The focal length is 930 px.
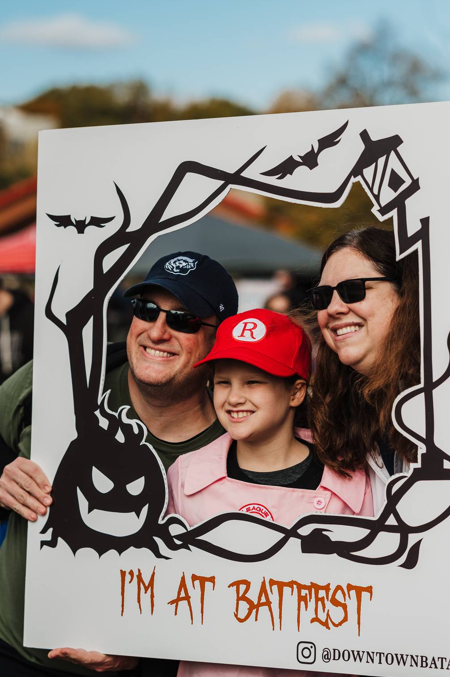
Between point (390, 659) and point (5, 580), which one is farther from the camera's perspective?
point (5, 580)

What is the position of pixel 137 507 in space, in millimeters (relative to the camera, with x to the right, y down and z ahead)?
(-204, 394, 2192)

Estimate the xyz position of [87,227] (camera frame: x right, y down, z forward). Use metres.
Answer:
(-0.34, -0.27, 2.29)

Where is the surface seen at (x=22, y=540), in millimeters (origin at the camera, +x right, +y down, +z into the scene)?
(-548, 547, 2545)

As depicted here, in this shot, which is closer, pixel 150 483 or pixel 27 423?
pixel 150 483

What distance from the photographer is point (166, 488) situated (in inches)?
85.3

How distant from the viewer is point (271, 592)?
6.76ft

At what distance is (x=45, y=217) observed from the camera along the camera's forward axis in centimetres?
234

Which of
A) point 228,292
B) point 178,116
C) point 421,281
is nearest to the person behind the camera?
point 421,281

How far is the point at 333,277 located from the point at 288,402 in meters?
0.32

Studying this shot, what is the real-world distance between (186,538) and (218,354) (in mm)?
429

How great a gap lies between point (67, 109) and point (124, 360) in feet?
167

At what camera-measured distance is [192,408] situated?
90.6 inches

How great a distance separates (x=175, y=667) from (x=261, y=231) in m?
7.18

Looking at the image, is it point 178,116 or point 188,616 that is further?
point 178,116

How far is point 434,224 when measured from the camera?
1.94m

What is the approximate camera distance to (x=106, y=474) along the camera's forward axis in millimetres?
2242

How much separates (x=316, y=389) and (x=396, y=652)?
0.60 metres

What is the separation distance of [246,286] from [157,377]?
8422 millimetres

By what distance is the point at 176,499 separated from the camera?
7.12ft

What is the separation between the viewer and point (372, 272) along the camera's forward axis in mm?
2018

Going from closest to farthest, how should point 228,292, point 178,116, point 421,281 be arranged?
point 421,281 → point 228,292 → point 178,116

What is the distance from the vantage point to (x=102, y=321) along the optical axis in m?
2.28
